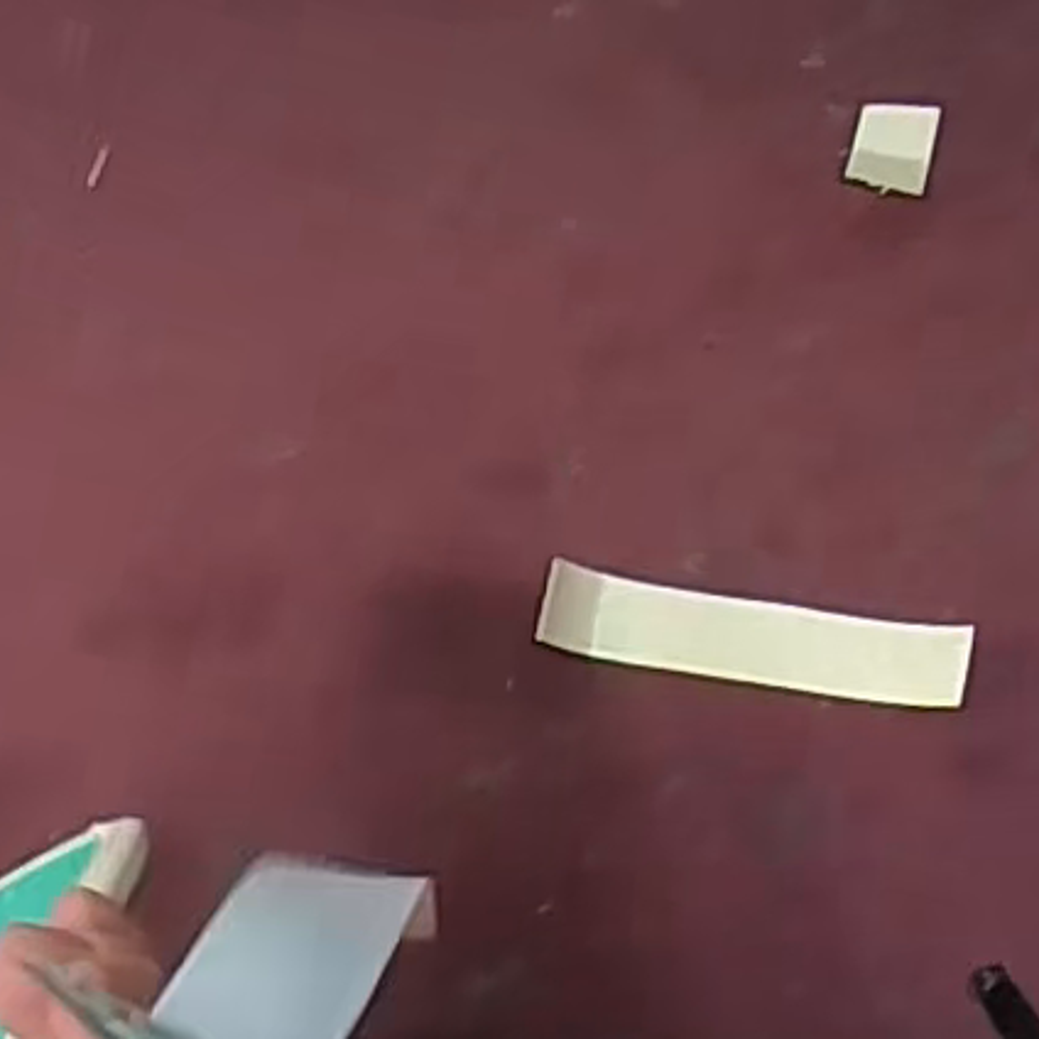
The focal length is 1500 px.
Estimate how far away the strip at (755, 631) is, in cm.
43.2
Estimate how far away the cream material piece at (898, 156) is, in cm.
52.4
